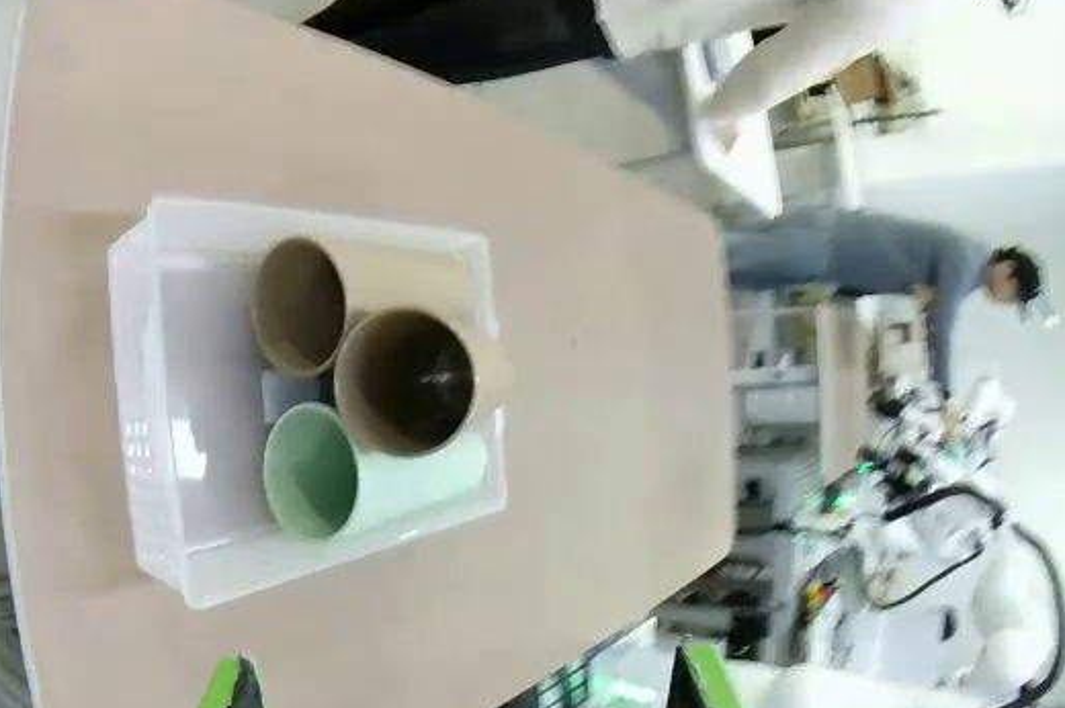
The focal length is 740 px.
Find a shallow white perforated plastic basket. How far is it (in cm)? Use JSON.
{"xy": [197, 395], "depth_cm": 44.8}
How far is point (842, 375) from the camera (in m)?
2.626
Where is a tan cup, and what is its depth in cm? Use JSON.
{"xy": [312, 293], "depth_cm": 48.1}
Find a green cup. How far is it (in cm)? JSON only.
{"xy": [330, 488], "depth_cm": 49.1}
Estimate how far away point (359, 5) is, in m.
1.295
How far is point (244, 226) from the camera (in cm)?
44.7
